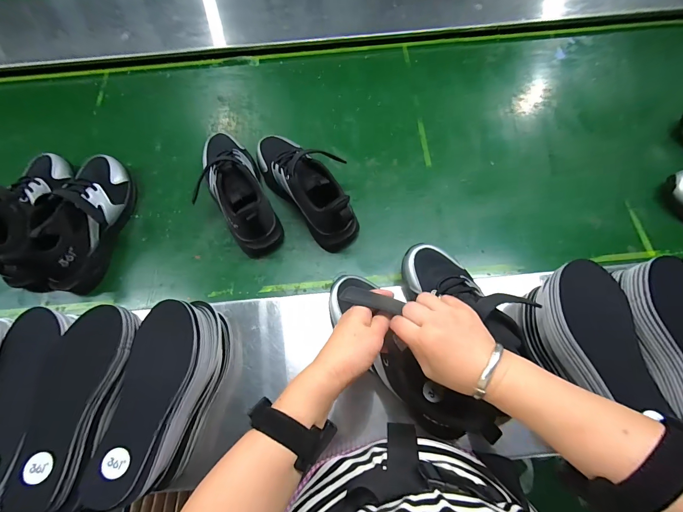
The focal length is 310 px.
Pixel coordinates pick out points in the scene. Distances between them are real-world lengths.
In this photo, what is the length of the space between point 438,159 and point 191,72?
563mm

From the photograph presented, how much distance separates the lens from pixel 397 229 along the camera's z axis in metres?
0.54

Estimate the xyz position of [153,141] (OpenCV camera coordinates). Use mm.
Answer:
(-366, -224, 613)

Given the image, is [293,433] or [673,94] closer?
[293,433]

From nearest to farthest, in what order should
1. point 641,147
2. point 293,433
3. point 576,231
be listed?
point 293,433 → point 576,231 → point 641,147

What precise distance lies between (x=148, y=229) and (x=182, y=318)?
264 millimetres

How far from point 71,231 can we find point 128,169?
16.0cm

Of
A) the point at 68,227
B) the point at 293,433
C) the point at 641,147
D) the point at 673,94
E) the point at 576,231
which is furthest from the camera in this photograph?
the point at 673,94

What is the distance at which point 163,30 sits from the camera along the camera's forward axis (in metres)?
0.70

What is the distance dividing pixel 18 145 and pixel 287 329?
681 mm

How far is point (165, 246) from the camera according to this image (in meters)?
0.55

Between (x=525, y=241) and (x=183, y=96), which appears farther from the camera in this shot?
(x=183, y=96)

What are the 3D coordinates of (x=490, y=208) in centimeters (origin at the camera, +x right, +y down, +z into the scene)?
(25.8, -8.3, 54.5)

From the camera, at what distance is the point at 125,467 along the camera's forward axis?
32.8 cm

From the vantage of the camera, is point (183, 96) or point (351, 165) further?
point (183, 96)

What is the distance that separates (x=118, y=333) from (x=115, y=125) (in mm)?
488

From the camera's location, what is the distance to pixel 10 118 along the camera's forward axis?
0.64 m

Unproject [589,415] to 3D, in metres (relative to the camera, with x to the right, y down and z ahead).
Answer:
(0.183, 0.118, 0.232)

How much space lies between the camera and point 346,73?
66.2cm

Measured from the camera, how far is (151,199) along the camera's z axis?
1.881 ft

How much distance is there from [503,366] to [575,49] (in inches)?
29.24

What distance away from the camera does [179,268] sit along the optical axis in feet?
1.74

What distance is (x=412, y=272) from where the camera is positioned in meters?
0.44
